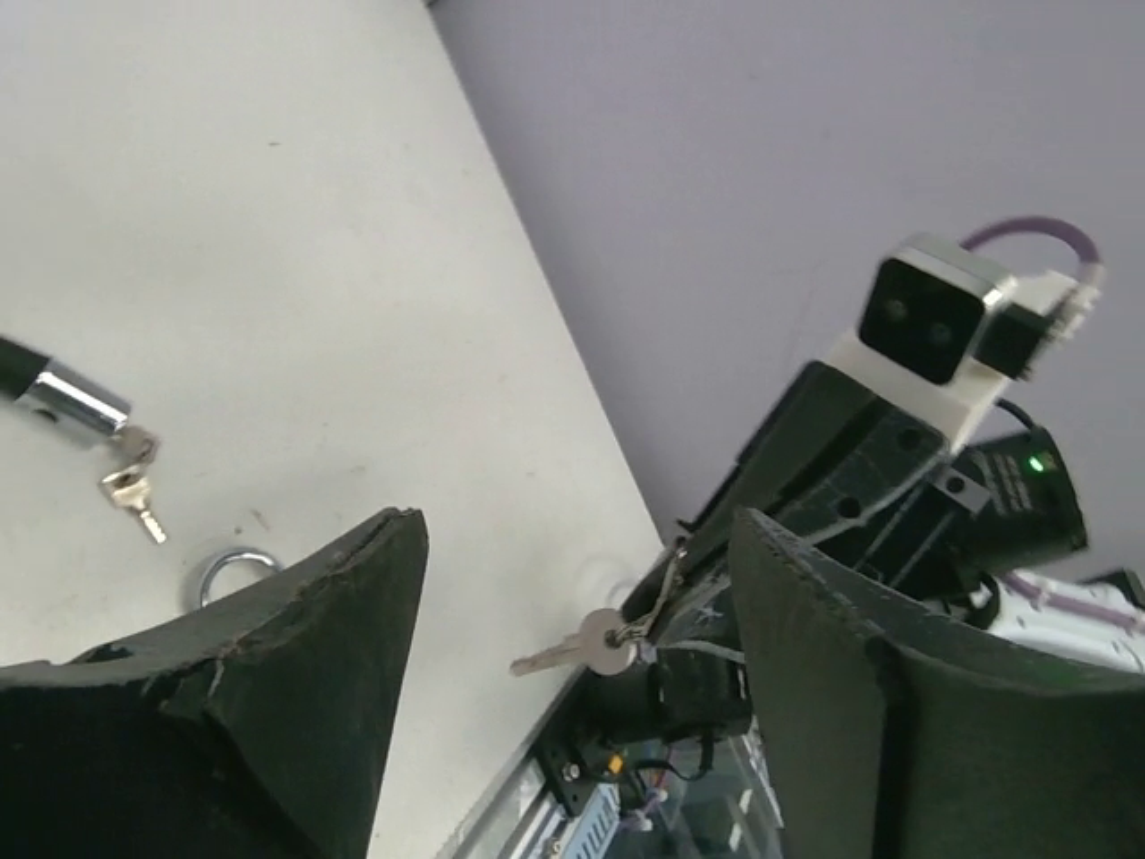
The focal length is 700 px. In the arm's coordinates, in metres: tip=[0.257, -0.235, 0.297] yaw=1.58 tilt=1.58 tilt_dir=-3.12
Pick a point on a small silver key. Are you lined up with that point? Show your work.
Small silver key: at (594, 648)
Spot straight below the gripper: left of the image
Gap right in the image: about 0.061 m
Gap up in the image: about 0.003 m
Image right, in the arm's axes = (cos(yaw), sin(yaw)) = (cos(1.58), sin(1.58)) = (-0.009, 1.000)
Image up, in the arm's axes = (-sin(yaw), cos(yaw)) = (-1.000, -0.009)
Move = gap right * image right + gap up * image up = 0.061 * (-0.009, 1.000) + 0.003 * (-1.000, -0.009) = (-0.004, 0.061) m
New position = tip + move = (0.257, -0.235) + (-0.004, 0.061) = (0.253, -0.174) m
Length of the move = sqrt((-0.004)^2 + 0.061^2) = 0.061 m
Lined up (within 0.02 m)? 0.061 >= 0.02, so no
